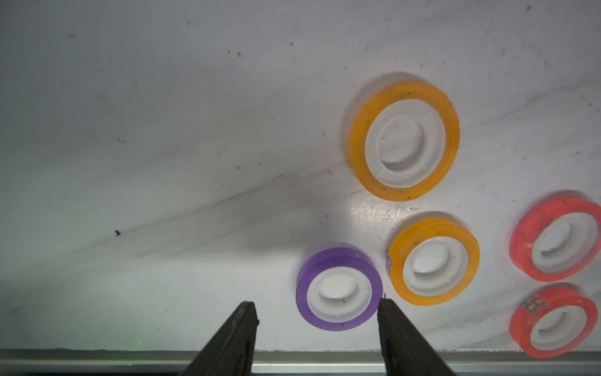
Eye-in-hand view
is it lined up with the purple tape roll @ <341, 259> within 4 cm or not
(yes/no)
yes

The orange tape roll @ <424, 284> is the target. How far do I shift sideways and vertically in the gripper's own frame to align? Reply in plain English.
It's 7.6 cm right and 2.7 cm down.

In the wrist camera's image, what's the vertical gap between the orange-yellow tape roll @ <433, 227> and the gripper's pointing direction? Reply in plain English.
1.5 cm up in the tool frame.

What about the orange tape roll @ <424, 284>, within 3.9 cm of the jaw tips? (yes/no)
no

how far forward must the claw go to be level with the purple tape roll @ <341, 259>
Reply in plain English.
Approximately 3.0 cm.

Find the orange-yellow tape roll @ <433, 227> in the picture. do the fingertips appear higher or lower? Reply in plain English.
The fingertips are lower in the picture.

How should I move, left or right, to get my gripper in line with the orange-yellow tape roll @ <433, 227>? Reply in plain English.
Right, as far as I can tell.

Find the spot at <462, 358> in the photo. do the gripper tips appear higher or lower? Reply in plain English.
The gripper tips are higher in the photo.

